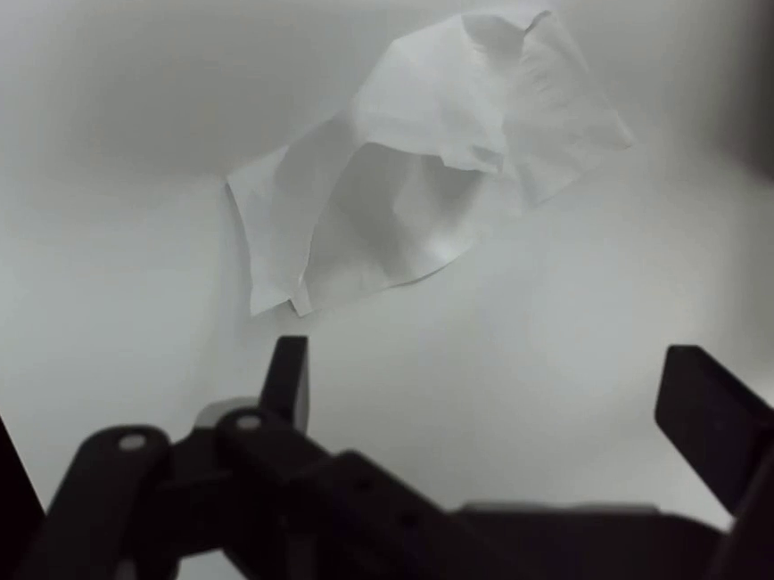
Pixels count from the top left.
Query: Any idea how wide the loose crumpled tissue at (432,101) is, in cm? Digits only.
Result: 10.7
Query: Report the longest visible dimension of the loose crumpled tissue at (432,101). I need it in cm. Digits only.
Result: 21.6
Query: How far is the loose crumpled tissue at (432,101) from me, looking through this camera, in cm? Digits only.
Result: 34.3
